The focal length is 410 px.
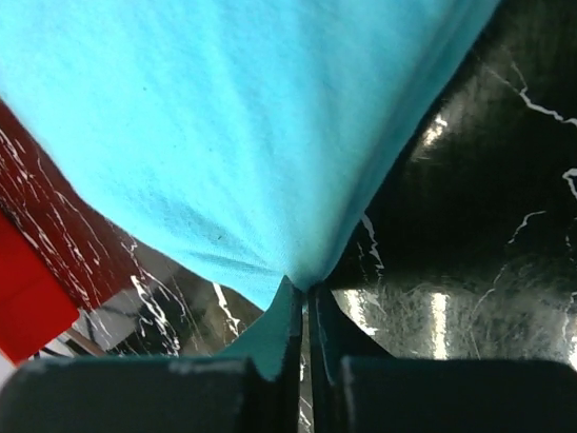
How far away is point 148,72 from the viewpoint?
121mm

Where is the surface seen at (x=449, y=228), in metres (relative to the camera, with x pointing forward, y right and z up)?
(0.104, 0.041, -0.003)

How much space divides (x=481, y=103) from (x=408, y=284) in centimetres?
6.0

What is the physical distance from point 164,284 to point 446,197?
0.651 feet

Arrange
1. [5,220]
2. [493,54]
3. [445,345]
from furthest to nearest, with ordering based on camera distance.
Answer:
[5,220]
[445,345]
[493,54]

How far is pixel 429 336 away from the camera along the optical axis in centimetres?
12.9

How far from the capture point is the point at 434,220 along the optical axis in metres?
0.105

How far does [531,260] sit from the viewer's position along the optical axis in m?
0.094

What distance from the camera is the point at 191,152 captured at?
0.416ft

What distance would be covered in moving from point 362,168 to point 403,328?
0.065 metres

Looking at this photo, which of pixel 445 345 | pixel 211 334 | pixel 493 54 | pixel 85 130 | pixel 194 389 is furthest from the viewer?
pixel 211 334

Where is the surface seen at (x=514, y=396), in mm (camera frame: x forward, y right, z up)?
(31, 18, -14)

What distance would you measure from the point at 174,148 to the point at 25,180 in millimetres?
252

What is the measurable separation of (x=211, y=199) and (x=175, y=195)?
0.017 m

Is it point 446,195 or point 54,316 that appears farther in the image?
point 54,316

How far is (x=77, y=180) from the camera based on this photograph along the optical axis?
169 mm

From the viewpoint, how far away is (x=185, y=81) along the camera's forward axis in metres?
0.114

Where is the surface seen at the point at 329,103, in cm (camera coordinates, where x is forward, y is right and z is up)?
(9.1, 0.9, 2.5)

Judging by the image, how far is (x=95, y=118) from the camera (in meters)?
0.147

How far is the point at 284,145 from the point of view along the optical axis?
103 mm

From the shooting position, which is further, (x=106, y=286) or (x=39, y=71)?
(x=106, y=286)

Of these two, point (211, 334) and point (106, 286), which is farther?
point (106, 286)

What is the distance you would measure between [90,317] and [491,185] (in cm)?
46.7
